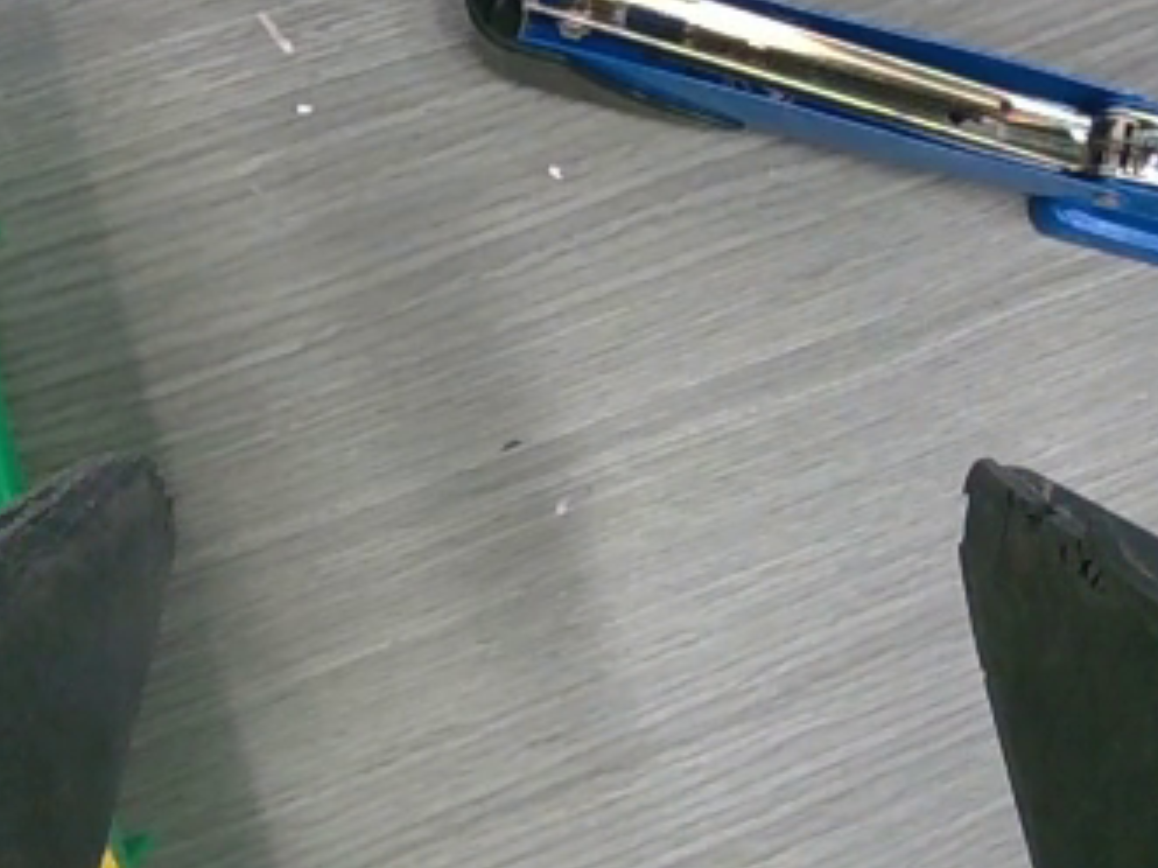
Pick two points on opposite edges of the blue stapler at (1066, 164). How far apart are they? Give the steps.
Actual size ≈ 3.5 cm
Edges: (1048, 231), (1089, 83)
Size in pixels = √((1089 - 1048)² + (231 - 83)²) = 154 px
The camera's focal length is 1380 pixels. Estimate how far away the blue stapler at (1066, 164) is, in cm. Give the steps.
Distance from the camera = focal length × actual size / size in pixels = 1380 × 3.5 / 154 = 31.4 cm
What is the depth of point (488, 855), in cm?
28.7
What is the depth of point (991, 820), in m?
0.304
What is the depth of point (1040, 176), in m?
0.298
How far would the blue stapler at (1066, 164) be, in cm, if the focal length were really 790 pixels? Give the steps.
Distance from the camera = focal length × actual size / size in pixels = 790 × 3.5 / 154 = 18.0 cm
